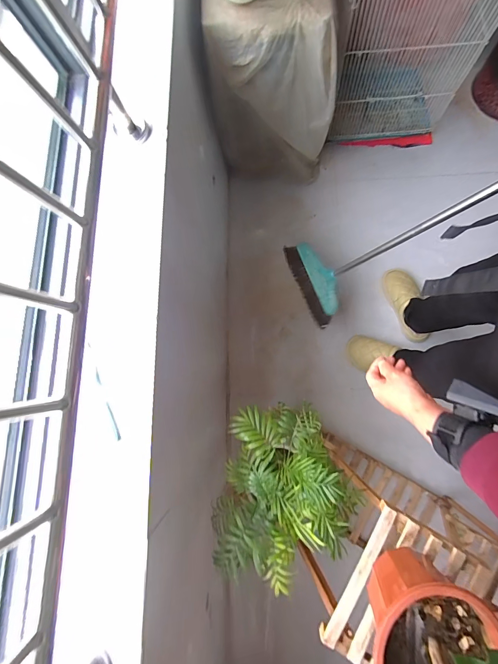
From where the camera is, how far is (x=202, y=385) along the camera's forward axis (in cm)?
117.4

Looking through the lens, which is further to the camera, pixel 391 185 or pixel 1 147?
pixel 391 185

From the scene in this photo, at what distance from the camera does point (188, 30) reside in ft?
2.86

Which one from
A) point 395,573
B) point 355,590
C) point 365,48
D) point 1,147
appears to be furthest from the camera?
point 365,48

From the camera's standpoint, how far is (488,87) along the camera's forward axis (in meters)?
1.17

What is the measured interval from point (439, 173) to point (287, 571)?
148.1 cm

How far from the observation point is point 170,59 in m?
0.92

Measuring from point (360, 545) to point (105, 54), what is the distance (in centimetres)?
141.7

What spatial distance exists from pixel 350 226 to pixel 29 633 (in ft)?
4.42

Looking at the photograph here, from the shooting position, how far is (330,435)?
3.818ft

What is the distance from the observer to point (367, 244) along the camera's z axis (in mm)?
1325

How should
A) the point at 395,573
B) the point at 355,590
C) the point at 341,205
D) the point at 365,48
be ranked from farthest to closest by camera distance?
1. the point at 341,205
2. the point at 365,48
3. the point at 355,590
4. the point at 395,573

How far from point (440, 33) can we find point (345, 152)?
1.673ft

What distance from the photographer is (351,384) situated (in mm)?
1199

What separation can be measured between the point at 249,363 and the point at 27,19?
3.245 ft

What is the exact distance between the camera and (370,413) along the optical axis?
1190 mm

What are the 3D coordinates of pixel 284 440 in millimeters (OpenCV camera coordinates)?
(80, 208, 696)

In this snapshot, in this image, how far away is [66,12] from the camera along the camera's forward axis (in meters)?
0.56

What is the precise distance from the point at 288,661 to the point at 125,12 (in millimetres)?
1986

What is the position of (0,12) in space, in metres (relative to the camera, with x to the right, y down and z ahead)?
(-0.372, -0.489, 0.490)

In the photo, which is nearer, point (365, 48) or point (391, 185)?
point (365, 48)

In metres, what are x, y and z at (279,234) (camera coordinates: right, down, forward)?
(0.134, -0.400, 1.280)
